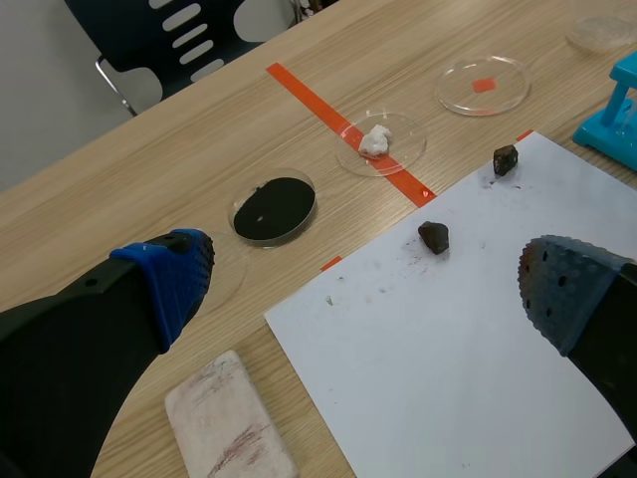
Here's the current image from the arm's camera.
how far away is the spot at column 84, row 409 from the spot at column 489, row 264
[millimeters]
270 millimeters

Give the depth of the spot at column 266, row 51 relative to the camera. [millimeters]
535 millimeters

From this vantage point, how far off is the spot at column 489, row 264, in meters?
0.284 meters

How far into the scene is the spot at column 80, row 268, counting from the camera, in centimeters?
38.2 centimeters

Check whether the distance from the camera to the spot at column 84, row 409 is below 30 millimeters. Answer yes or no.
no

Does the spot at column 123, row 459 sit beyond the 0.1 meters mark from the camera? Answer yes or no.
yes

